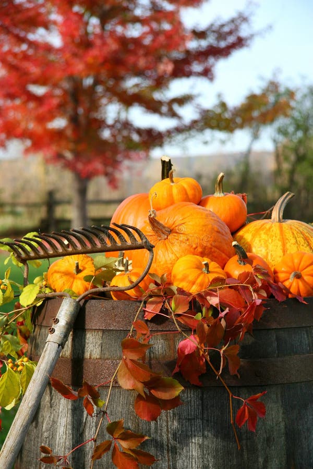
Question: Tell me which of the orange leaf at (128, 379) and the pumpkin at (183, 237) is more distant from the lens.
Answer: the pumpkin

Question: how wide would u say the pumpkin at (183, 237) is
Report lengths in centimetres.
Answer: 23.0 cm

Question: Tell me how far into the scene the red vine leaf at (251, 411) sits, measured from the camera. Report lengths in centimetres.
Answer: 144.2 cm

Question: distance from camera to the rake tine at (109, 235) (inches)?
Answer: 60.5 in

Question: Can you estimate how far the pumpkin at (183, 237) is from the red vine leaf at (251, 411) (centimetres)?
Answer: 42.6 cm

